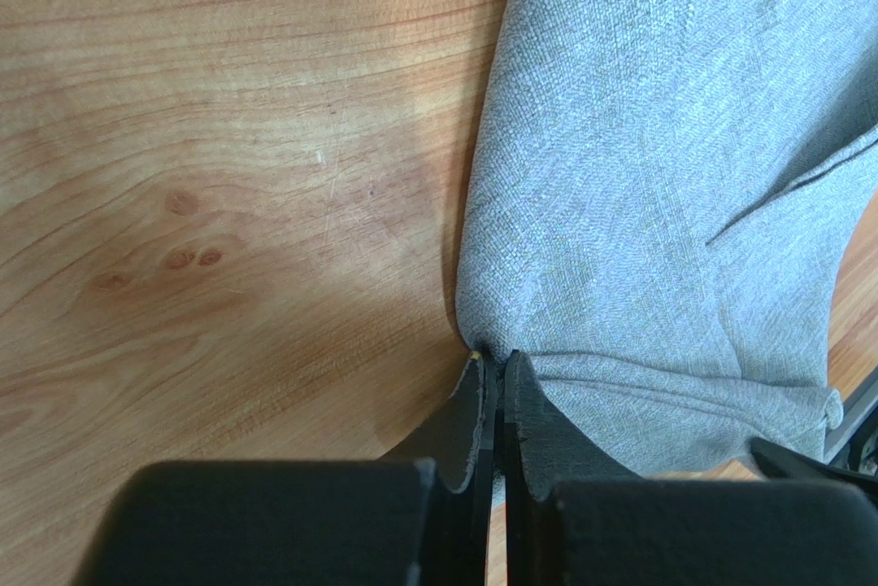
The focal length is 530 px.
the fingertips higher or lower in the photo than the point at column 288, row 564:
Higher.
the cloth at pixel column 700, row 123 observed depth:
18.2 cm.
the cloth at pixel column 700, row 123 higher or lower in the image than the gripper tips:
Higher.
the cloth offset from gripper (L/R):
Right by 6.8 cm.
